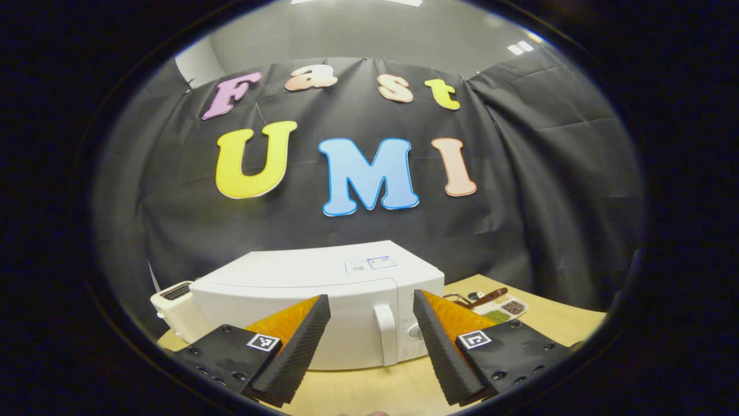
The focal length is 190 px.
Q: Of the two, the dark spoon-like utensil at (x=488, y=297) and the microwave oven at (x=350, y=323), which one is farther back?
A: the dark spoon-like utensil
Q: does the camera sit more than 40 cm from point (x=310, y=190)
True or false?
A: true
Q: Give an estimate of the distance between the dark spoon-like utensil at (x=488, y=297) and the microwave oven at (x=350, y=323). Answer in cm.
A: 27.3 cm
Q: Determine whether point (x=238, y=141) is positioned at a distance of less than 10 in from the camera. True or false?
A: false
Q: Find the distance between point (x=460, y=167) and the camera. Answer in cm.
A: 75.6 cm
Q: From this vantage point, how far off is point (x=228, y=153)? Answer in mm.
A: 519 mm
